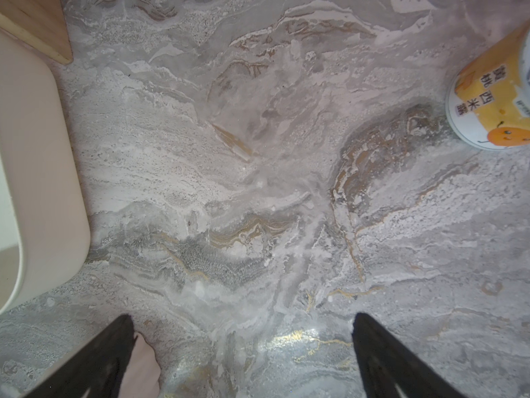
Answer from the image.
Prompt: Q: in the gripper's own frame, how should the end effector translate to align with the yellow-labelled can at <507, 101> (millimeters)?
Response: Right by 168 mm / up by 75 mm.

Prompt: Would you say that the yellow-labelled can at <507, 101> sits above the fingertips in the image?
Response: Yes.

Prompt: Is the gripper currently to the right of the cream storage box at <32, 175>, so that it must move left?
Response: Yes.

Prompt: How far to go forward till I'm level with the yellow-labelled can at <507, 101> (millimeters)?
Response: Approx. 93 mm.

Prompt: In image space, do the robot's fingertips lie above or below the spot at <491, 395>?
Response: Above.

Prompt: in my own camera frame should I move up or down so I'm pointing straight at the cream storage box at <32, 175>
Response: Up.

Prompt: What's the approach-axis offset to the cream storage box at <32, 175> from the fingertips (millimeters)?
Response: Approx. 114 mm.

